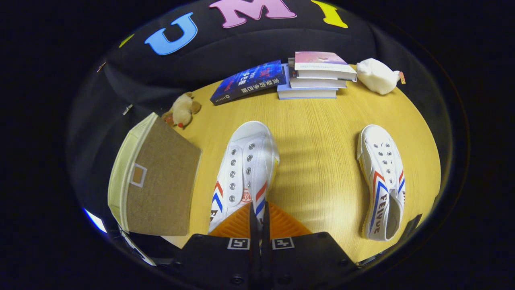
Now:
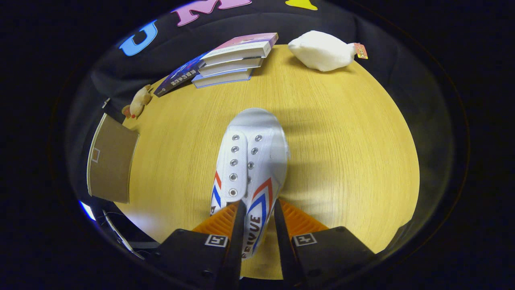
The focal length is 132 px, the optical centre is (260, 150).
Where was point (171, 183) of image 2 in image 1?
[296, 201]
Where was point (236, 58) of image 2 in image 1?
[331, 77]
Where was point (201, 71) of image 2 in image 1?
[291, 82]
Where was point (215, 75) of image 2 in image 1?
[306, 88]
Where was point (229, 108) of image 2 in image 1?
[338, 123]
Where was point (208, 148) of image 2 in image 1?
[337, 159]
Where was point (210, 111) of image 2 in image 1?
[318, 125]
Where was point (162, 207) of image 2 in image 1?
hidden
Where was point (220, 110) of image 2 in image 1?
[330, 124]
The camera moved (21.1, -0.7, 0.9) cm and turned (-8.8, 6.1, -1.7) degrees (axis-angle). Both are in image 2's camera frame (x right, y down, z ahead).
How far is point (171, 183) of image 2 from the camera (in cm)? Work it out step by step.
Same point in image 1: (296, 201)
Lens distortion: too large to triangulate
Depth by eye ≈ 21.1 cm
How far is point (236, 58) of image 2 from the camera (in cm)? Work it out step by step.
Same point in image 1: (331, 77)
Lens distortion: too large to triangulate
Depth by eye ≈ 21.9 cm
